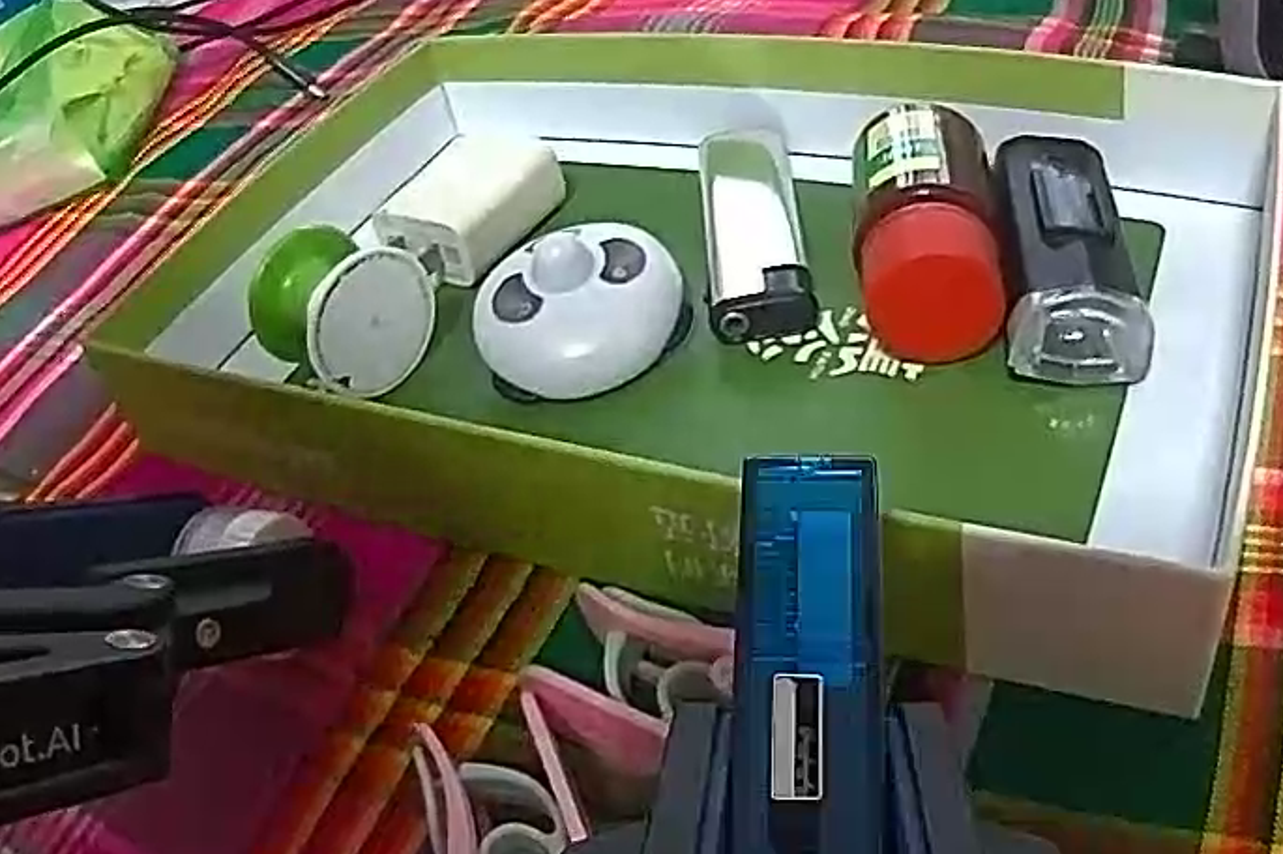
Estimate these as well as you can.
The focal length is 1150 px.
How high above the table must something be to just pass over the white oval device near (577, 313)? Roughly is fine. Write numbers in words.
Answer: three centimetres
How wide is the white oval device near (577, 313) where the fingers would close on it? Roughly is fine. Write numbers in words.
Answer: five centimetres
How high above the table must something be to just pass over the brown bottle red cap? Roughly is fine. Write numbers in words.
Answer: three centimetres
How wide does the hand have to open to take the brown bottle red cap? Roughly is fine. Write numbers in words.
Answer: three centimetres
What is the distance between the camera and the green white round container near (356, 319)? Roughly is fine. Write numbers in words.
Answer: twenty-three centimetres
